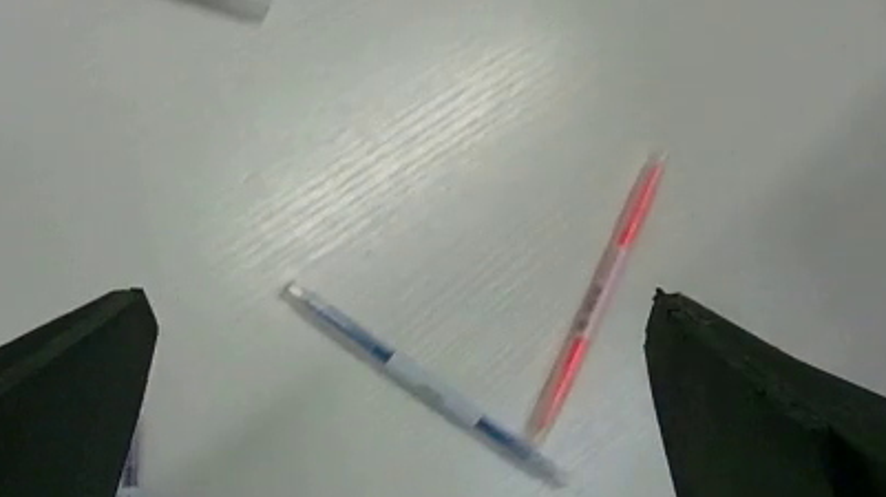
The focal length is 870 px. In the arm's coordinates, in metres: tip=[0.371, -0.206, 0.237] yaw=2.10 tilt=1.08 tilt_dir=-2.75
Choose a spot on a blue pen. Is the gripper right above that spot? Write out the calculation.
Blue pen: pixel (330, 319)
Spot straight below the gripper: (280, 347)
Error right in the picture ~ 0.021 m
Error up in the picture ~ 0.012 m
Picture right, in the arm's axes = (cos(yaw), sin(yaw)) = (cos(2.10), sin(2.10)) = (-0.505, 0.863)
Picture up, in the arm's axes = (-sin(yaw), cos(yaw)) = (-0.863, -0.505)
Move = error right * picture right + error up * picture up = 0.021 * (-0.505, 0.863) + 0.012 * (-0.863, -0.505) = (-0.021, 0.012) m
New position = tip + move = (0.371, -0.206) + (-0.021, 0.012) = (0.350, -0.194) m
Distance to move = sqrt((-0.021)**2 + 0.012**2) = 0.024 m
Lined up (within 0.02 m)? 0.024 >= 0.02, so no
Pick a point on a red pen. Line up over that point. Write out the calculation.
Red pen: pixel (639, 202)
Spot straight below the gripper: (280, 347)
Error right in the picture ~ 0.170 m
Error up in the picture ~ 0.069 m
Picture right, in the arm's axes = (cos(yaw), sin(yaw)) = (cos(2.10), sin(2.10)) = (-0.505, 0.863)
Picture up, in the arm's axes = (-sin(yaw), cos(yaw)) = (-0.863, -0.505)
Move = error right * picture right + error up * picture up = 0.170 * (-0.505, 0.863) + 0.069 * (-0.863, -0.505) = (-0.145, 0.112) m
New position = tip + move = (0.371, -0.206) + (-0.145, 0.112) = (0.226, -0.094) m
Distance to move = sqrt((-0.145)**2 + 0.112**2) = 0.183 m
Lined up before the move (within 0.02 m)? 0.183 >= 0.02, so no
